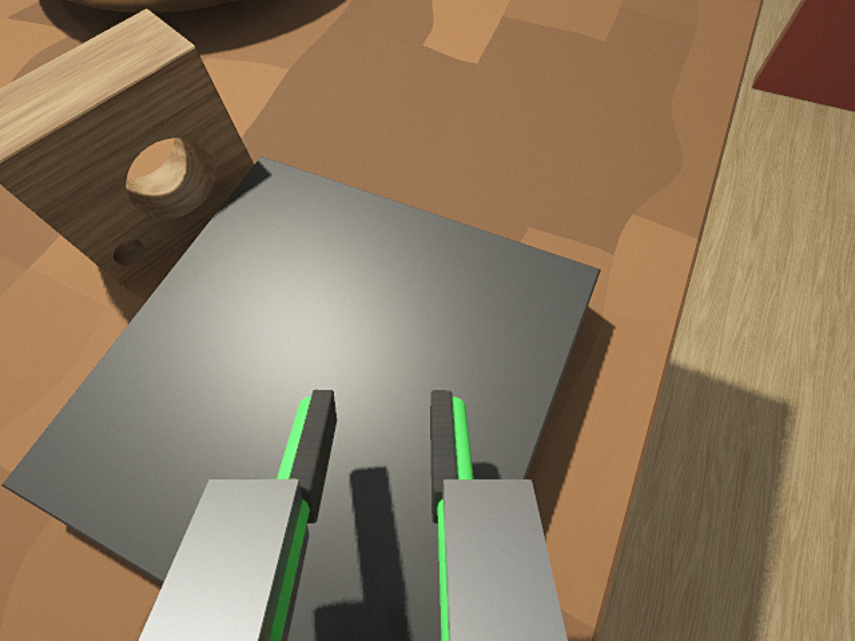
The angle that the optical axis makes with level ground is 63 degrees.
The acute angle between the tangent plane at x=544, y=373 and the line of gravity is 90 degrees.
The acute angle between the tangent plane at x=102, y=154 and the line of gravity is 0 degrees.
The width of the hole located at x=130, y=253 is 1.3 cm.
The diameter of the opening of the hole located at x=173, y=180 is 3.7 cm.
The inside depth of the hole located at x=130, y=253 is 0.9 cm.
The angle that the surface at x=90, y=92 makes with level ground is 0 degrees.
